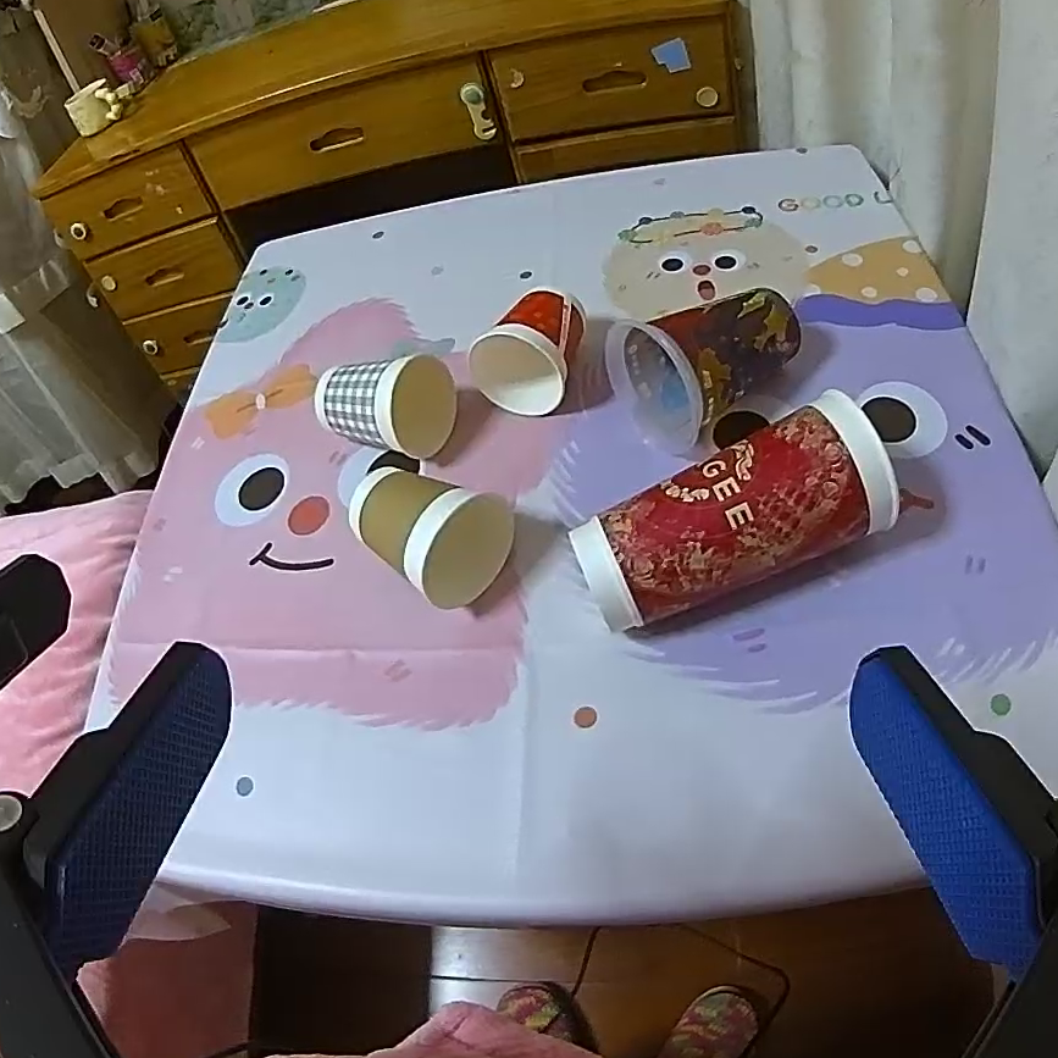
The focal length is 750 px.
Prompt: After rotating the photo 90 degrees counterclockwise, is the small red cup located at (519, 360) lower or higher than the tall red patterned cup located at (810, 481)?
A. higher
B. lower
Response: B.

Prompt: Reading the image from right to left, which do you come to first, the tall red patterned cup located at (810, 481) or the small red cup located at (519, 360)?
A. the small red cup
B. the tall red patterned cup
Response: B.

